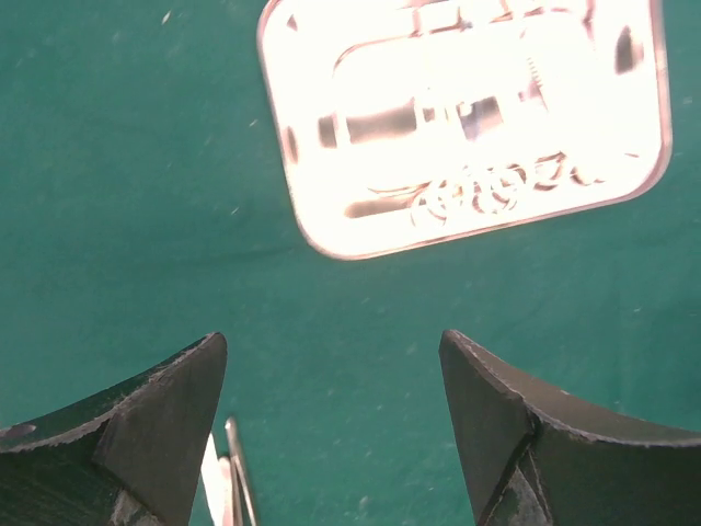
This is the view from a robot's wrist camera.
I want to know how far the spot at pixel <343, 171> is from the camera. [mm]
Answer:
About 267 mm
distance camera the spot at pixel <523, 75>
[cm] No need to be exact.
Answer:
About 27 cm
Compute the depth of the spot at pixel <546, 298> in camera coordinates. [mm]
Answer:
About 294 mm
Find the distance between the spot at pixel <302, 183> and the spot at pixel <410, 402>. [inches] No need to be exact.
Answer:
About 6 in
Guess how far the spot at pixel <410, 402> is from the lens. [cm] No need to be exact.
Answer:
About 29 cm
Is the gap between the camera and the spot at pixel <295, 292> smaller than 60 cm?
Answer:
Yes
